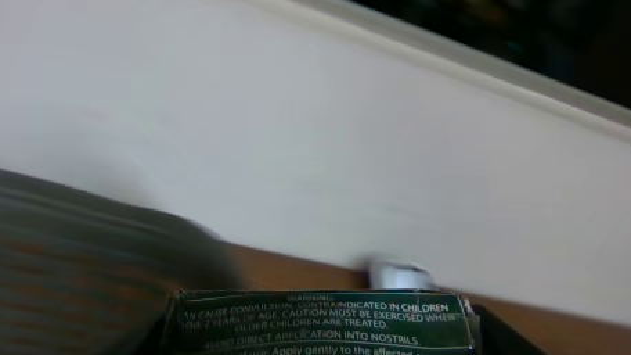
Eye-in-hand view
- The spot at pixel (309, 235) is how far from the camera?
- Approx. 0.680 m
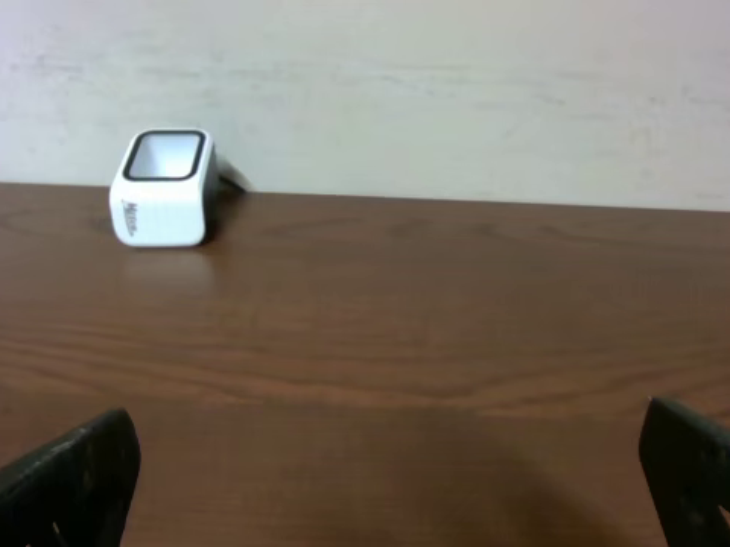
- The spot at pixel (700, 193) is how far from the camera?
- Approx. 0.559 m
